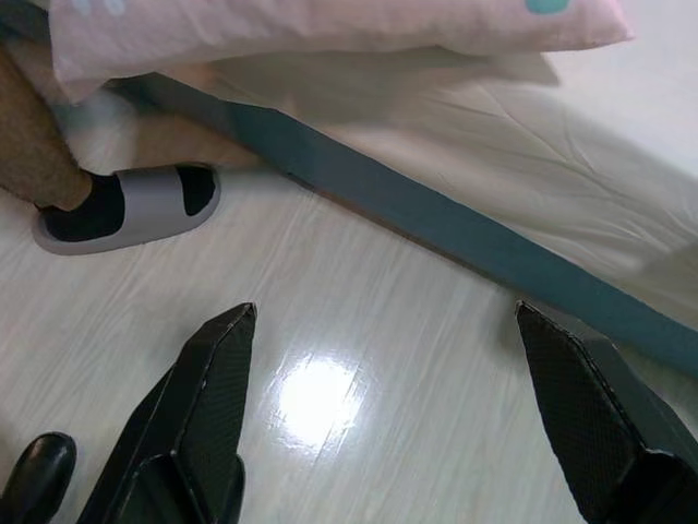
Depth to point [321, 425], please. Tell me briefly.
I'd estimate 64 centimetres.
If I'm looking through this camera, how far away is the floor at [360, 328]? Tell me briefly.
The camera is 69 centimetres from the floor at [360, 328].
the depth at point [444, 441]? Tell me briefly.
Point [444, 441] sits about 67 centimetres away.
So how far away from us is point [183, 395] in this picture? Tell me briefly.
About 8 centimetres from the camera.
